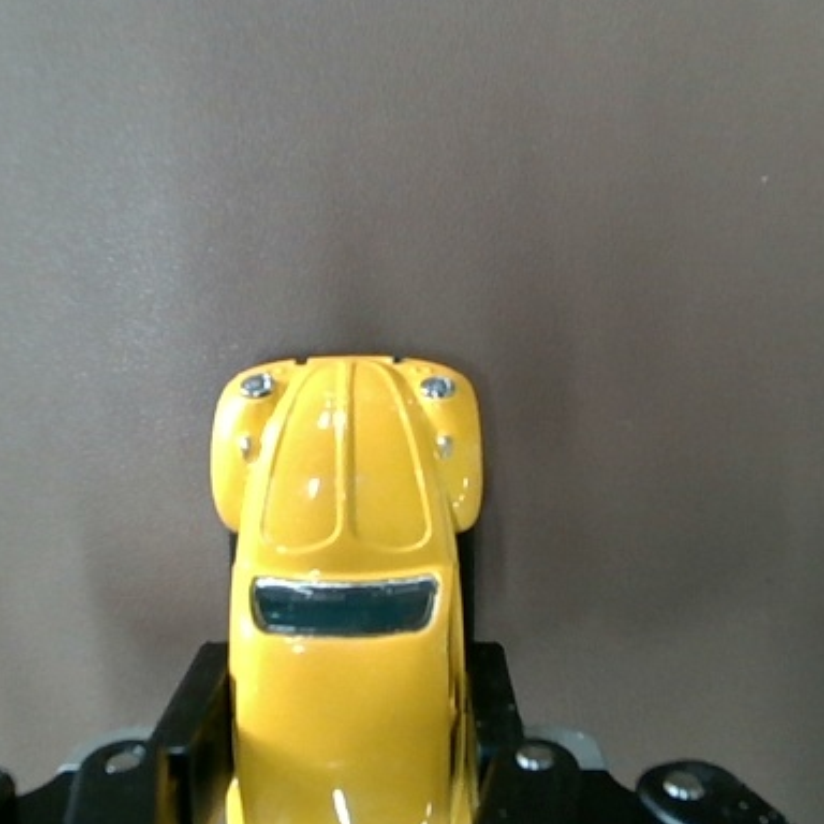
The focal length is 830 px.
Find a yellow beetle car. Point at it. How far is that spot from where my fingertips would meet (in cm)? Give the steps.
Where the fingertips would meet: pixel (349, 686), depth ≈ 16.4 cm
Yellow beetle car: pixel (344, 458), depth ≈ 13.2 cm
Forward = object depth − fingertip depth = 13.2 − 16.4 = -3.2 cm
Right of the fingertips ≈ 0.1 cm
Down from the fingertips ≈ -4.9 cm
Straight-line distance = √(forward² + right² + down²) = √((-3.2)² + 0.1² + (-4.9)²) = 5.9 cm
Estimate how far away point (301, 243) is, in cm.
16.4
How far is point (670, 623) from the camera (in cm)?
17.4
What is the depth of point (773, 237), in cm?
16.9
